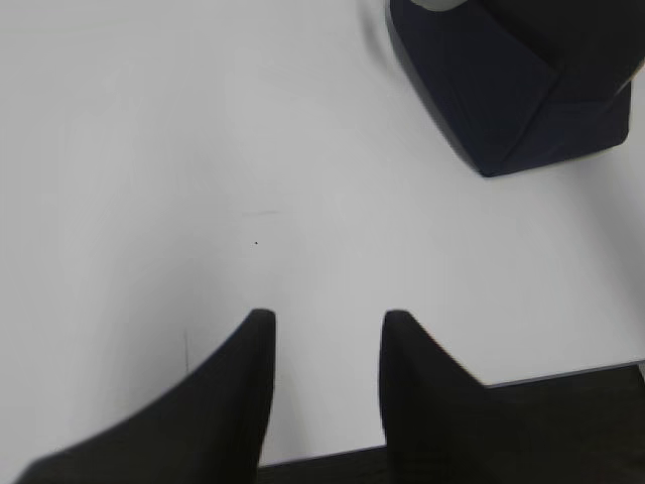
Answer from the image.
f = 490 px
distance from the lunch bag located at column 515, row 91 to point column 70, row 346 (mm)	359
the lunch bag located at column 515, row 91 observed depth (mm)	358
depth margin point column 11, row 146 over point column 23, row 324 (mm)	72
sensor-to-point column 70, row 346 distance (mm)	343
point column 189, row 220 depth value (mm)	393
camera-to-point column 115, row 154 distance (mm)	421
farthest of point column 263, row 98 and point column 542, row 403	point column 263, row 98
